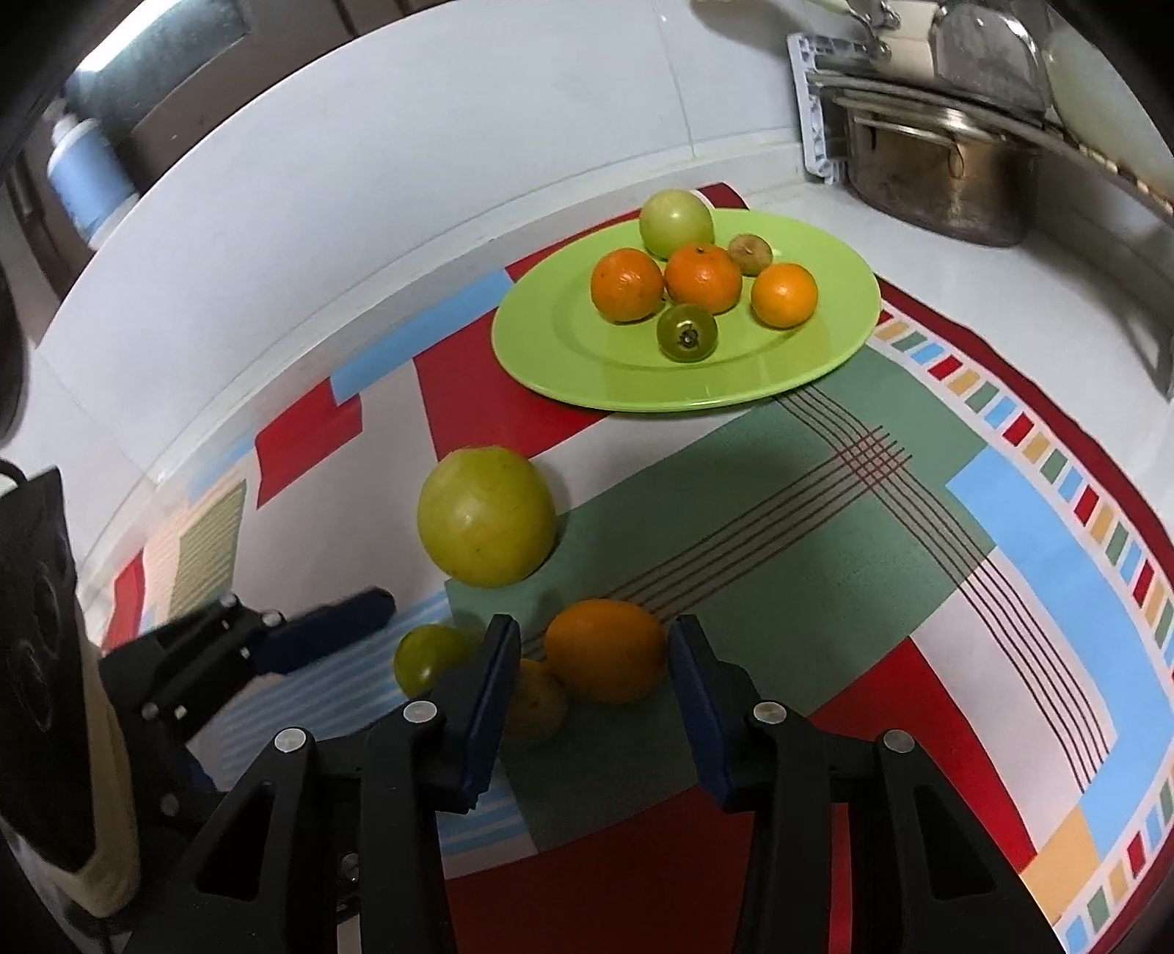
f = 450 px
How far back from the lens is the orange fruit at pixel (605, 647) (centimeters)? Roughly 11.6 cm
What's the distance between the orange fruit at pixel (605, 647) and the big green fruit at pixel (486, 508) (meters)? Roughly 0.056 m
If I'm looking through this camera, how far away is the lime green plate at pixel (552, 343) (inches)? Roughly 9.0 in
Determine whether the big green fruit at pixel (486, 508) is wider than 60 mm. No
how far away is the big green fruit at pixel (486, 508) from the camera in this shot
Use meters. Roughly 0.138 m
